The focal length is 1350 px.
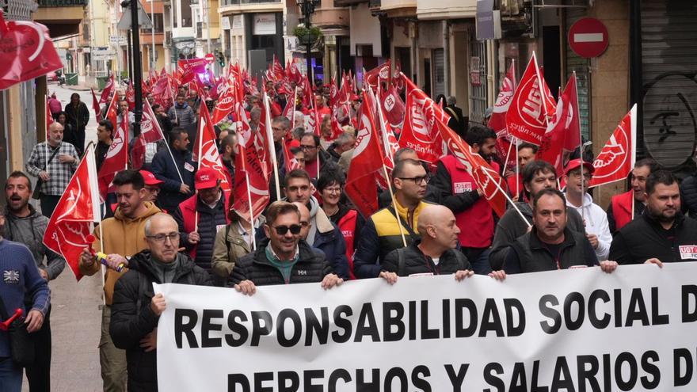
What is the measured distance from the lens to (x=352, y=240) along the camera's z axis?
31.7 feet

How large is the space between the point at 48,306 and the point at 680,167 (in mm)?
12654

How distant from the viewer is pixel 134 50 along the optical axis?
22.7 m

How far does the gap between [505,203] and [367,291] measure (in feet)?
11.0

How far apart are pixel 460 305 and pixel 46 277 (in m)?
3.07

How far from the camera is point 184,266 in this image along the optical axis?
23.1 ft

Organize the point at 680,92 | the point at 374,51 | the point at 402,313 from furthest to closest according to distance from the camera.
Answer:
1. the point at 374,51
2. the point at 680,92
3. the point at 402,313

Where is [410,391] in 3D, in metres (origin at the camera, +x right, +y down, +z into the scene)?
(0.32, 0.99, 6.85)

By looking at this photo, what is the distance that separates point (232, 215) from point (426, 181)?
1.41 m

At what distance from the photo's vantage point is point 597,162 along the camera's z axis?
10.6 m

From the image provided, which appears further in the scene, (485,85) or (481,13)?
(485,85)

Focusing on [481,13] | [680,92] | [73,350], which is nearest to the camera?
[73,350]

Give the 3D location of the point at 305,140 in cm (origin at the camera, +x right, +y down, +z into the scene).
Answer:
(-43, -55, 1340)

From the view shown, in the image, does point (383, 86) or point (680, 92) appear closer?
point (680, 92)

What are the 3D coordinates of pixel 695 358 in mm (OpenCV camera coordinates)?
(1832, 856, 7113)

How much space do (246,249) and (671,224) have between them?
276cm

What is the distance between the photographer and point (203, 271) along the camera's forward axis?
7.18 meters

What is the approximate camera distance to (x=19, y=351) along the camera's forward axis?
7590mm

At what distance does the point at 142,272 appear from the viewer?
277 inches

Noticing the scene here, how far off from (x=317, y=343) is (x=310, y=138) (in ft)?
21.8

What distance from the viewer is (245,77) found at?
43031 millimetres

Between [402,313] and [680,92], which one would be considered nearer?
[402,313]

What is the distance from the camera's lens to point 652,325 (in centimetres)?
709
